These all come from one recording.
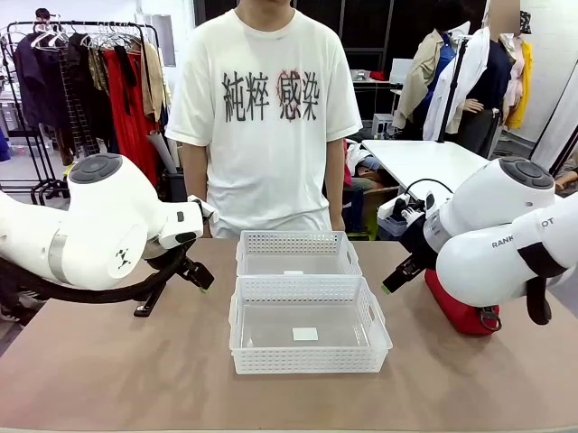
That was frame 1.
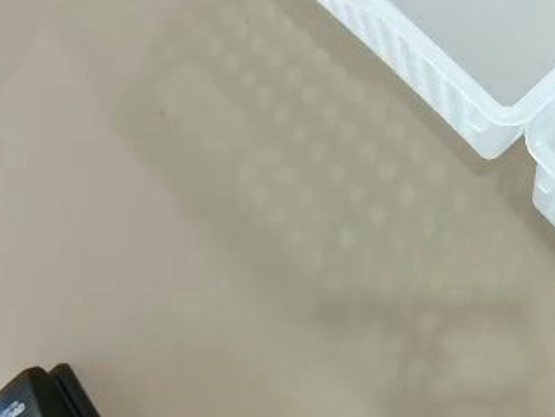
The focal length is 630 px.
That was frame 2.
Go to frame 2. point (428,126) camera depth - 254 mm
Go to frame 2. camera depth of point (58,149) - 293 mm
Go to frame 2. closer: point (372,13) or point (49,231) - point (372,13)
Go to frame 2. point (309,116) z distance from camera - 266 mm
